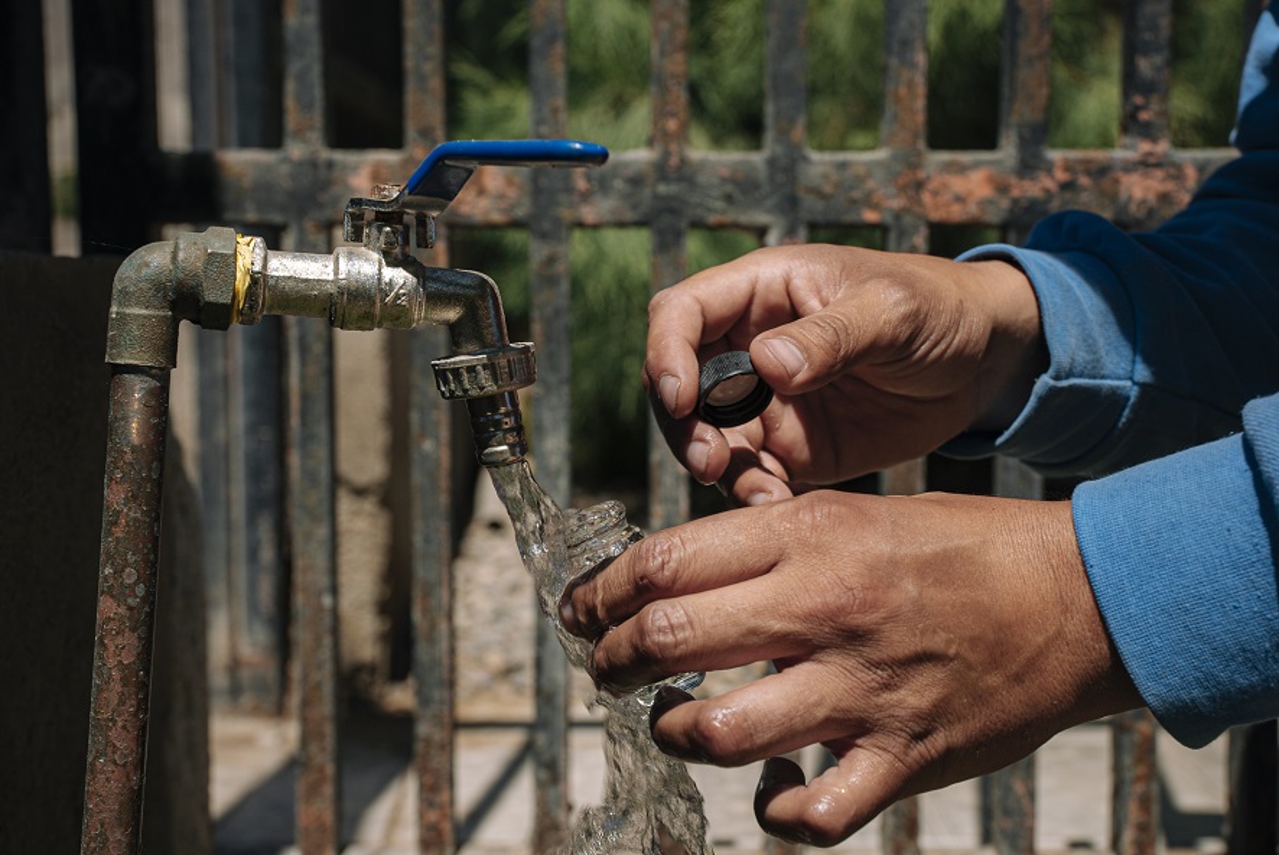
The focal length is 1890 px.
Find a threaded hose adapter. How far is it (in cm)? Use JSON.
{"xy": [485, 371], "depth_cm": 55.2}
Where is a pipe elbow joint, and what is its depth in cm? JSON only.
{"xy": [171, 296], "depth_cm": 54.1}
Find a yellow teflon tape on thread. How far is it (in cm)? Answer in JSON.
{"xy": [241, 275], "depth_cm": 54.3}
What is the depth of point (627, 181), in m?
0.812
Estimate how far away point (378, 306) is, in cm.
54.9
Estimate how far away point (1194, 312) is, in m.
0.675
